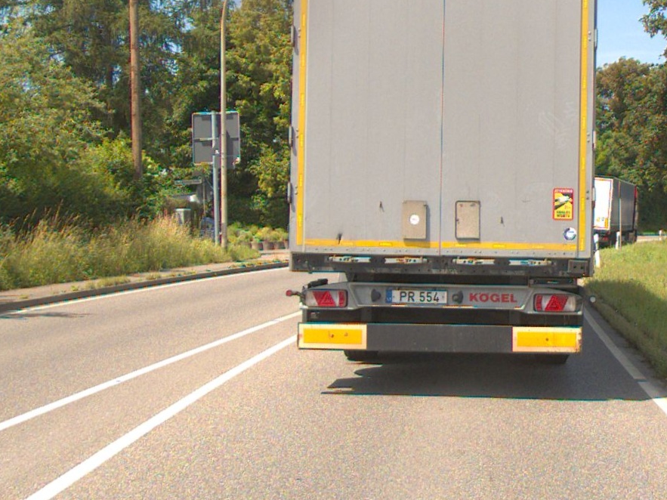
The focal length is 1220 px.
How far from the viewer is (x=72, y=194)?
27.8 metres

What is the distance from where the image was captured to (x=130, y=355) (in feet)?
43.5

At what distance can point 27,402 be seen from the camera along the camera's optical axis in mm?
10047

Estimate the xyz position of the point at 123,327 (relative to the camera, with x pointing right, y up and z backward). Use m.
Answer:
(-2.69, -0.95, -16.25)

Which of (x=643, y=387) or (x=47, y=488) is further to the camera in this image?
(x=643, y=387)

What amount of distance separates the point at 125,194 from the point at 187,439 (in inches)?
920

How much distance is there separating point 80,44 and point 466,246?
30.5m

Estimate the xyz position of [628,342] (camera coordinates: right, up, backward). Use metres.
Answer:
(3.64, -1.10, -14.83)

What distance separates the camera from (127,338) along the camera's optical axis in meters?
14.9

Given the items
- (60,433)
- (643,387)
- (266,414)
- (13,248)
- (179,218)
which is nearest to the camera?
(60,433)

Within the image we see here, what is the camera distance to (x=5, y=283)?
70.6 feet

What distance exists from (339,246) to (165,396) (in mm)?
1862

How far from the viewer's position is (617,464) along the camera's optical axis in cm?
756

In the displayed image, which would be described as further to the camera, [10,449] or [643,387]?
[643,387]

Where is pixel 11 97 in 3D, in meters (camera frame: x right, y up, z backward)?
(-6.45, 2.95, -25.48)

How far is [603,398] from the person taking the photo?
33.5 ft

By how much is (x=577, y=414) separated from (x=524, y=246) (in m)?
1.38

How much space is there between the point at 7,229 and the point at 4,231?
1.87m

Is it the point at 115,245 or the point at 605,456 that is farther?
the point at 115,245

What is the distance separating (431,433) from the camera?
916 centimetres

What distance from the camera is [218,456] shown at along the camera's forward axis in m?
7.85

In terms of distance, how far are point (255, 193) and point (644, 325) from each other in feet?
156

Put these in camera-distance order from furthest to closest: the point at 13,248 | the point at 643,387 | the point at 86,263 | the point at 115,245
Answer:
the point at 115,245 → the point at 86,263 → the point at 13,248 → the point at 643,387
